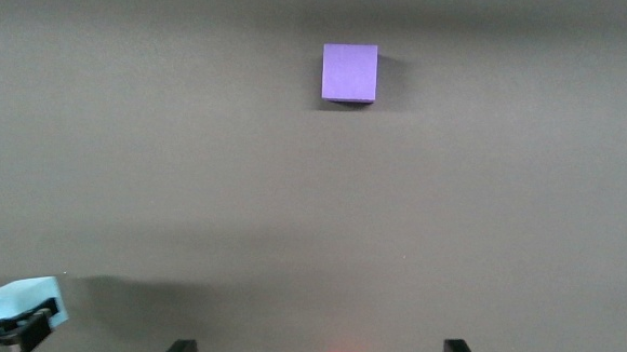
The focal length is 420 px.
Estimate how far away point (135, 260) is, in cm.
59.4
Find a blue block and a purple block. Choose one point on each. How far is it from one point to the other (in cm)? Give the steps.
Blue block: at (16, 297), depth ≈ 45.0 cm
Purple block: at (350, 65), depth ≈ 47.5 cm
Gap in the image plane ≈ 44.7 cm
Depth gap = 47.5 − 45.0 = 2.5 cm
Total distance = √(gap in the image plane² + depth gap²) = √(44.7² + 2.5²) = 44.8 cm
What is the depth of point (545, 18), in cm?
50.8
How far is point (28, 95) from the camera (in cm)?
56.1
